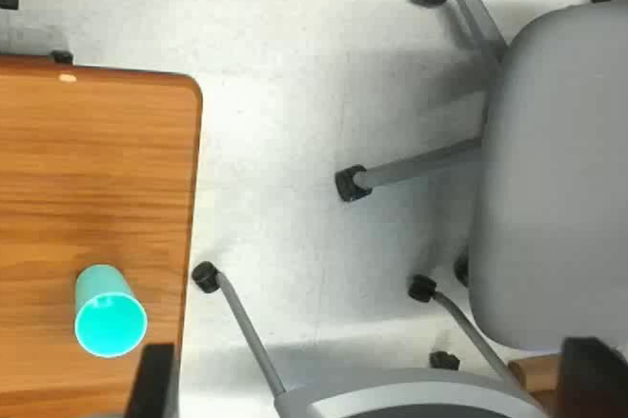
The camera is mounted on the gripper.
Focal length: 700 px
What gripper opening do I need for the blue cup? 4.5 cm
